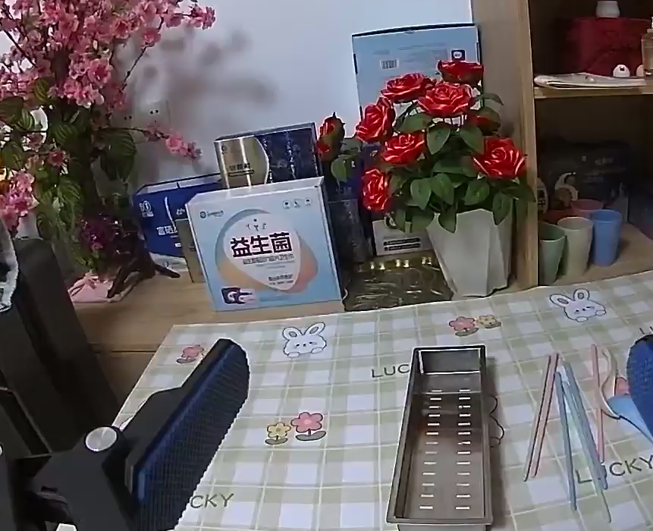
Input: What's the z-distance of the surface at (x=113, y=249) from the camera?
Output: about 113.3 cm
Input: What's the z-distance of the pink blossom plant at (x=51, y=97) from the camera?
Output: about 88.1 cm
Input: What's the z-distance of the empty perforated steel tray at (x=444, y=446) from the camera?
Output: about 50.5 cm
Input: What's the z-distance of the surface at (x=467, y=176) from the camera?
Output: about 67.6 cm
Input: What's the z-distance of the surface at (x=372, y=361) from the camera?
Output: about 69.0 cm
